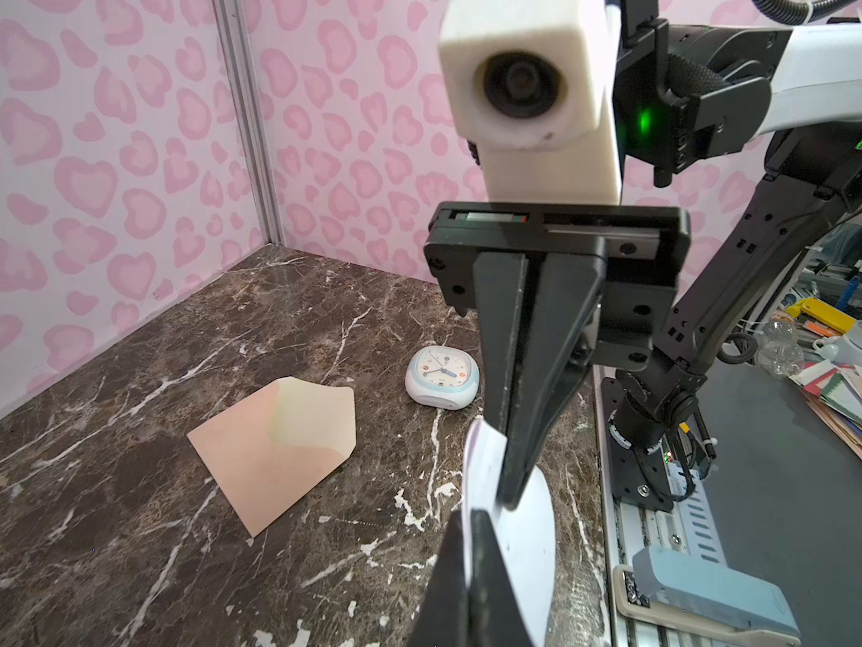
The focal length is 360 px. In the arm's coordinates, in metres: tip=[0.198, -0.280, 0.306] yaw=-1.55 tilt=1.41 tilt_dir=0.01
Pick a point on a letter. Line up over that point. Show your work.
Letter: at (528, 538)
Spot straight below the gripper: below the image
Error right in the image ≈ 0.024 m
Error up in the image ≈ 0.012 m
Image right, in the arm's axes = (cos(yaw), sin(yaw)) = (cos(-1.55), sin(-1.55)) = (0.021, -1.000)
Image up, in the arm's axes = (-sin(yaw), cos(yaw)) = (1.000, 0.021)
Move = error right · image right + error up · image up = 0.024 · (0.021, -1.000) + 0.012 · (1.000, 0.021) = (0.013, -0.024) m
Target = tip + move = (0.198, -0.280) + (0.013, -0.024) = (0.211, -0.304) m
Length of the move = √(0.013² + (-0.024)²) = 0.027 m
Lined up to begin with (within 0.02 m)? 0.027 ≥ 0.02, so no
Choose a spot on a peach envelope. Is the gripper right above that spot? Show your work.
Peach envelope: at (265, 442)
Spot straight below the gripper: below the image
Error right in the image ≈ -0.206 m
Error up in the image ≈ 0.229 m
Image right, in the arm's axes = (cos(yaw), sin(yaw)) = (cos(-1.55), sin(-1.55)) = (0.021, -1.000)
Image up, in the arm's axes = (-sin(yaw), cos(yaw)) = (1.000, 0.021)
Move = error right · image right + error up · image up = -0.206 · (0.021, -1.000) + 0.229 · (1.000, 0.021) = (0.225, 0.211) m
Target = tip + move = (0.198, -0.280) + (0.225, 0.211) = (0.423, -0.069) m
Length of the move = √(0.225² + 0.211²) = 0.308 m
Lined up (within 0.02 m)? 0.308 ≥ 0.02, so no
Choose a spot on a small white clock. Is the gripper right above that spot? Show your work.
Small white clock: at (442, 375)
Spot straight below the gripper: below the image
Error right in the image ≈ -0.002 m
Error up in the image ≈ 0.329 m
Image right, in the arm's axes = (cos(yaw), sin(yaw)) = (cos(-1.55), sin(-1.55)) = (0.021, -1.000)
Image up, in the arm's axes = (-sin(yaw), cos(yaw)) = (1.000, 0.021)
Move = error right · image right + error up · image up = -0.002 · (0.021, -1.000) + 0.329 · (1.000, 0.021) = (0.329, 0.009) m
Target = tip + move = (0.198, -0.280) + (0.329, 0.009) = (0.527, -0.271) m
Length of the move = √(0.329² + 0.009²) = 0.329 m
Lined up (within 0.02 m)? 0.329 ≥ 0.02, so no
